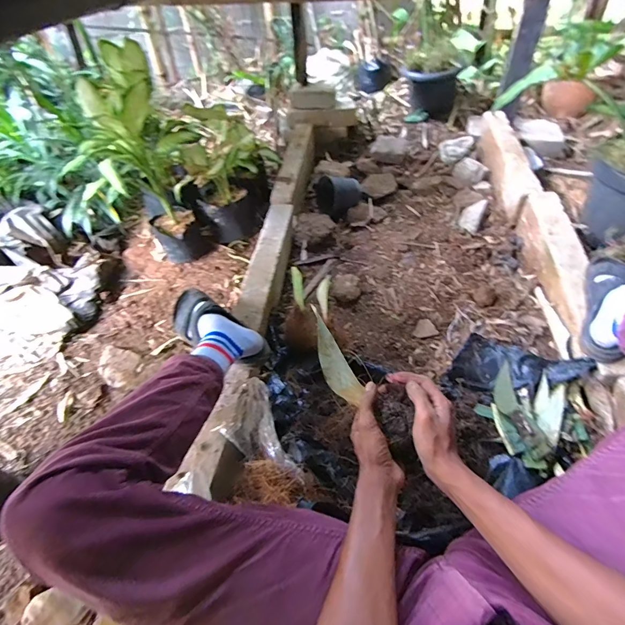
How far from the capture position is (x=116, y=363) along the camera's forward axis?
36.59 inches

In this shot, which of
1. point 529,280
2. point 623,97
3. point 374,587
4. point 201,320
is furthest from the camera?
point 623,97

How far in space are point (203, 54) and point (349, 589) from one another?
109.89 inches

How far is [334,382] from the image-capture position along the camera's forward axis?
54.0 cm

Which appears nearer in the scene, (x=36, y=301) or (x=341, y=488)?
(x=341, y=488)

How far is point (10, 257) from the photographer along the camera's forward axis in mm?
1182

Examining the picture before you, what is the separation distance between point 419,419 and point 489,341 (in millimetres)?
566

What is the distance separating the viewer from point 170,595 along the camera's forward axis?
1.188 feet

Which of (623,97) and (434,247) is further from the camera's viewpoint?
(623,97)

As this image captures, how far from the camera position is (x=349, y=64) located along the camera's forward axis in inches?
86.78

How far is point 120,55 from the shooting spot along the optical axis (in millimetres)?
1144

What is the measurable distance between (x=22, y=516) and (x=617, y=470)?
1.963 feet

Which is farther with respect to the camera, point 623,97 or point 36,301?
point 623,97

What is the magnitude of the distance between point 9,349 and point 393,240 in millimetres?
1235

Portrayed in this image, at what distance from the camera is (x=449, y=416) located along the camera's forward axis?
480 millimetres

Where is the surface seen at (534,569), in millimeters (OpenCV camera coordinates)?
(212, 246, 360)

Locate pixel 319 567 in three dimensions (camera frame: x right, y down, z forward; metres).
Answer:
(0.007, 0.277, 0.410)

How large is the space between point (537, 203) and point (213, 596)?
4.033 ft

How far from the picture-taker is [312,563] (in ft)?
1.35

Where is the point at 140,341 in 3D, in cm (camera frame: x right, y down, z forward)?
(-51.9, 8.6, 113.5)

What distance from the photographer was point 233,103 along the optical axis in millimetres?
2220

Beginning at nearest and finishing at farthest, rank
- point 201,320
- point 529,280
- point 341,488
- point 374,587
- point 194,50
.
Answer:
point 374,587 < point 341,488 < point 201,320 < point 529,280 < point 194,50

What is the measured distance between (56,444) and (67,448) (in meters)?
0.59
